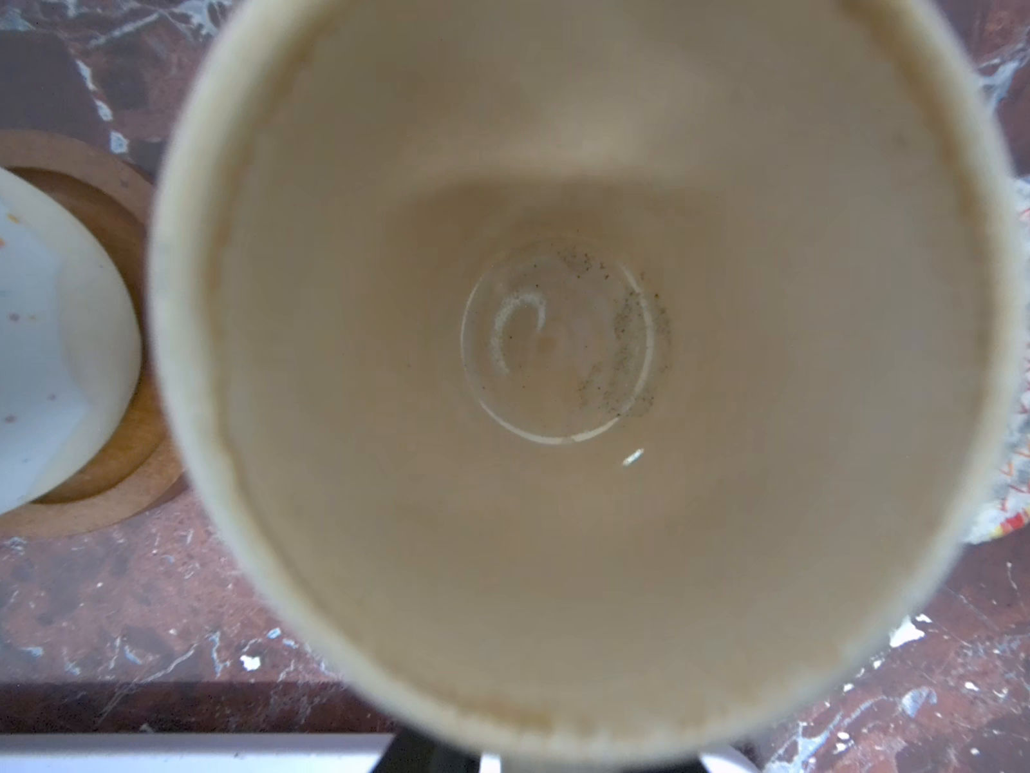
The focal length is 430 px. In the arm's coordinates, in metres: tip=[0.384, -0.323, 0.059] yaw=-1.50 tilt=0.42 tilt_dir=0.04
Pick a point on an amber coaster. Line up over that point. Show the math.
Amber coaster: at (131, 478)
Where the gripper would land: (532, 545)
Gap right in the image ~ -0.120 m
Gap up in the image ~ 0.024 m
Image right, in the arm's axes = (cos(yaw), sin(yaw)) = (cos(-1.50), sin(-1.50)) = (0.071, -0.997)
Image up, in the arm's axes = (-sin(yaw), cos(yaw)) = (0.997, 0.071)
Move = gap right * image right + gap up * image up = -0.120 * (0.071, -0.997) + 0.024 * (0.997, 0.071) = (0.015, 0.121) m
New position = tip + move = (0.384, -0.323) + (0.015, 0.121) = (0.399, -0.202) m
Length of the move = sqrt(0.015**2 + 0.121**2) = 0.122 m
Already lined up (within 0.02 m)? 0.122 >= 0.02, so no
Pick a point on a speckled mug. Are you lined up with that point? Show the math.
Speckled mug: at (32, 342)
Where the gripper would land: (532, 545)
Gap right in the image ~ -0.107 m
Gap up in the image ~ 0.060 m
Image right, in the arm's axes = (cos(yaw), sin(yaw)) = (cos(-1.50), sin(-1.50)) = (0.071, -0.997)
Image up, in the arm's axes = (-sin(yaw), cos(yaw)) = (0.997, 0.071)
Move = gap right * image right + gap up * image up = -0.107 * (0.071, -0.997) + 0.060 * (0.997, 0.071) = (0.052, 0.111) m
New position = tip + move = (0.384, -0.323) + (0.052, 0.111) = (0.436, -0.212) m
Length of the move = sqrt(0.052**2 + 0.111**2) = 0.123 m
Lined up (within 0.02 m)? 0.123 >= 0.02, so no
